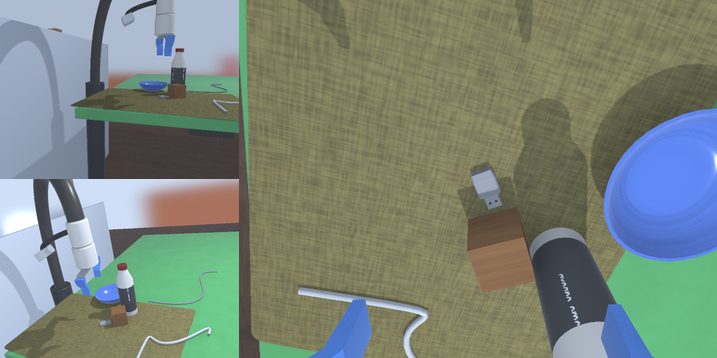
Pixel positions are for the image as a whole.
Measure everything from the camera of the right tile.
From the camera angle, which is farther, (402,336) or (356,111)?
(402,336)

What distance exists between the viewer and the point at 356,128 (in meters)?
0.24

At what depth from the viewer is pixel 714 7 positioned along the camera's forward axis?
210 mm

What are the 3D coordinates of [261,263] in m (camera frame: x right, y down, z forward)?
(-0.201, 0.078, 0.299)

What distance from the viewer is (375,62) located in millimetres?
224

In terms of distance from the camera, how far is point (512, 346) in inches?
13.78

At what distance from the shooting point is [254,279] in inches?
12.09

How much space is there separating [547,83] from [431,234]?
16.0 centimetres

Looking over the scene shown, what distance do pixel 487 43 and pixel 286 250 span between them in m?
0.25

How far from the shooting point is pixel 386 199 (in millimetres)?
270

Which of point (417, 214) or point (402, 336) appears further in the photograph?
point (402, 336)

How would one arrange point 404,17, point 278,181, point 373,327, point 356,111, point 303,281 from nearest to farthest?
point 404,17, point 356,111, point 278,181, point 303,281, point 373,327

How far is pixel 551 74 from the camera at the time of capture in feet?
0.75

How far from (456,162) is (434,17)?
10.4 centimetres

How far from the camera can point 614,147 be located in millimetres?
252

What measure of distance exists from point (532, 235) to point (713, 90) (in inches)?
6.93

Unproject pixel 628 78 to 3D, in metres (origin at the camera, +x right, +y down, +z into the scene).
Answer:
(0.108, -0.072, 0.229)

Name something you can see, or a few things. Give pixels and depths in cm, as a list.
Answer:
- cube (499, 250): 24.0 cm
- bottle (570, 294): 21.6 cm
- plug (487, 187): 25.8 cm
- bowl (667, 190): 26.4 cm
